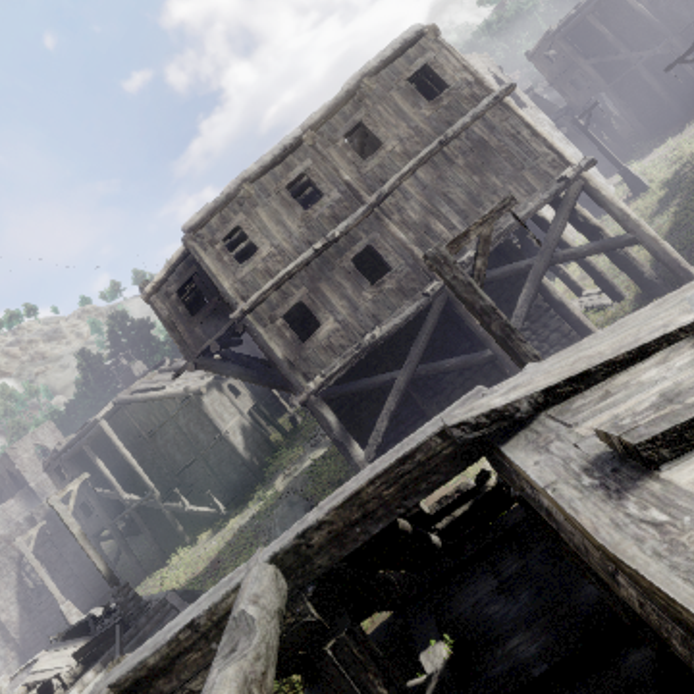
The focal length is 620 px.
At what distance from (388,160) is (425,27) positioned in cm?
386

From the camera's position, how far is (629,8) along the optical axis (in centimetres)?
4442

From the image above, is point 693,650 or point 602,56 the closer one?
point 693,650

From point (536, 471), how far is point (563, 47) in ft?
162

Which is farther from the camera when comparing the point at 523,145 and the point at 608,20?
the point at 608,20

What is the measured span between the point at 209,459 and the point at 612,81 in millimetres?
39278

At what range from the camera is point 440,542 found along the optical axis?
8.80 meters

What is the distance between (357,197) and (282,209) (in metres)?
2.09

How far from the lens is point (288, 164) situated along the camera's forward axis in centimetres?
1687

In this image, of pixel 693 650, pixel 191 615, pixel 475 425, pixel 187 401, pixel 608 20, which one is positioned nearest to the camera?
pixel 693 650

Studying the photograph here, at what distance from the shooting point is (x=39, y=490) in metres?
63.6

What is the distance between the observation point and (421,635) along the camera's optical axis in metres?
9.39

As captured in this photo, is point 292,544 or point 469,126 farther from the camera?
point 469,126

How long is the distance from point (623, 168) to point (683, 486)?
35.4 metres

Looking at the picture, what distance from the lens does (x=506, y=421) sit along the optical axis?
4.33 metres

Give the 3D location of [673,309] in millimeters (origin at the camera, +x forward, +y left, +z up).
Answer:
(5184, -2445, 328)

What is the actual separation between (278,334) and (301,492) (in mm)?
12789

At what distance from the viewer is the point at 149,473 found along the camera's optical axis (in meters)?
38.8

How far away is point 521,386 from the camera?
4.67 meters

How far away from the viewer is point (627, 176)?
3408 cm

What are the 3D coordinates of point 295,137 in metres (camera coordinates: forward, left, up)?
(16.76, 1.48, 5.90)

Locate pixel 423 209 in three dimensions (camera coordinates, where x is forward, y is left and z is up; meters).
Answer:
(16.81, -1.95, 3.77)

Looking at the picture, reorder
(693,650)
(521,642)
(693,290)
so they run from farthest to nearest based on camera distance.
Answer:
(521,642) > (693,290) > (693,650)
